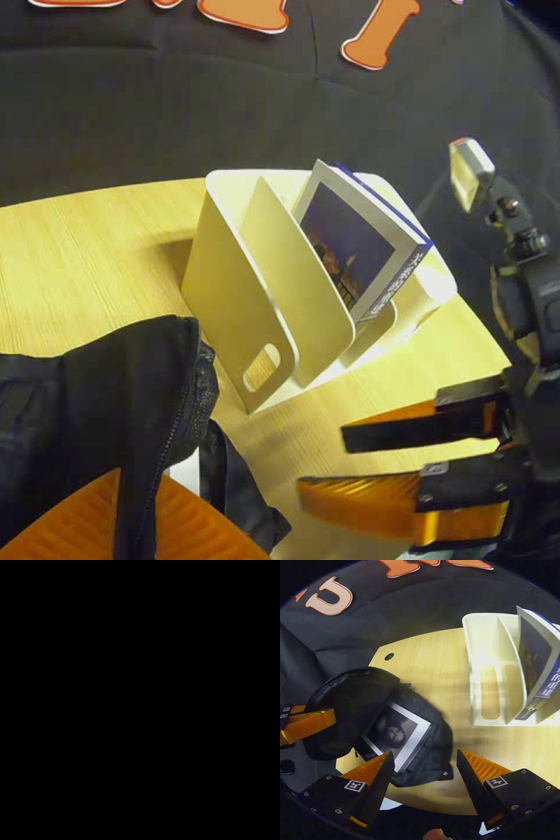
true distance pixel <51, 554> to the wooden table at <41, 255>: 48.5 cm
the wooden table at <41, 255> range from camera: 43.6 cm
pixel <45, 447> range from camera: 23.4 cm
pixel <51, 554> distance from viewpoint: 5.5 cm
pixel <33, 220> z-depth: 47.5 cm
